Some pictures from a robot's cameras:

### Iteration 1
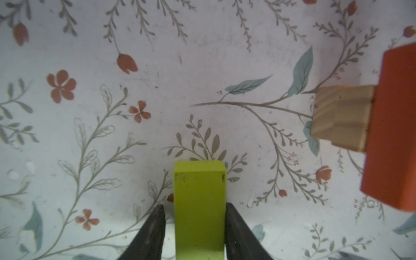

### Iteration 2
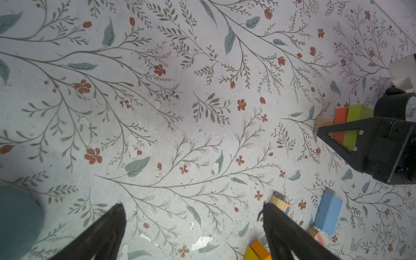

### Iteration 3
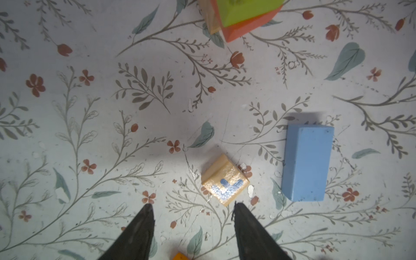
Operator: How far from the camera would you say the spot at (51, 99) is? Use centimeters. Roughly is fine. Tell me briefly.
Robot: Somewhere near 13 centimetres.
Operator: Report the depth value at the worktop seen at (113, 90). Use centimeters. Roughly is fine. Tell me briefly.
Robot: Close to 13 centimetres.
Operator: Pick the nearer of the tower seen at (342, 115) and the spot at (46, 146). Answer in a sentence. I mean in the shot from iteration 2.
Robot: The spot at (46, 146) is closest.
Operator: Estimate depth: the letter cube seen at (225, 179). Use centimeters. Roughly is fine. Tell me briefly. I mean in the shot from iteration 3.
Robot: Approximately 12 centimetres.
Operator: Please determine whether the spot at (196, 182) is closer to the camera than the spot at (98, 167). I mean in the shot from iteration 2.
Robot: no
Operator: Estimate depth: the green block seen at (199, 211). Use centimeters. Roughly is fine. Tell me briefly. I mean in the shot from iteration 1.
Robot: 8 centimetres from the camera.
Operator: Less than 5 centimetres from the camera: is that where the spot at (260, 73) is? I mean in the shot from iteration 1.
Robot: no
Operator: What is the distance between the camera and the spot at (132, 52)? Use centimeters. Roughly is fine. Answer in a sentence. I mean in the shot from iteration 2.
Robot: It's about 19 centimetres away.
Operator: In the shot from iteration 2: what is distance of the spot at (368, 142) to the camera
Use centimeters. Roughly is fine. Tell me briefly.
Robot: Around 18 centimetres.
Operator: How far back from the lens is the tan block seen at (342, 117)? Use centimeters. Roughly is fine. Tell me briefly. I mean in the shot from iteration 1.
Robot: Maybe 8 centimetres.
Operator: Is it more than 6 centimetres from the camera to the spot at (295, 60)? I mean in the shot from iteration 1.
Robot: yes
